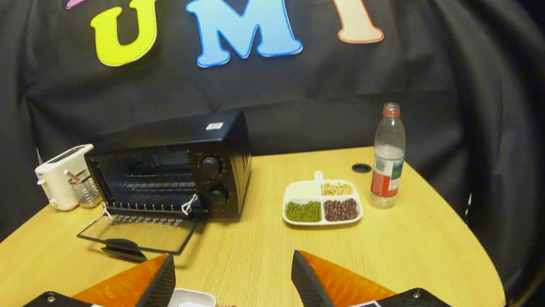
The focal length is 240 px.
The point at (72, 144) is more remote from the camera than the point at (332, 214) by 346 millimetres.
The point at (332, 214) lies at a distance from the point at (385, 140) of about 178 millimetres.
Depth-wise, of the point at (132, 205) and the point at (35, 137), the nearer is the point at (132, 205).
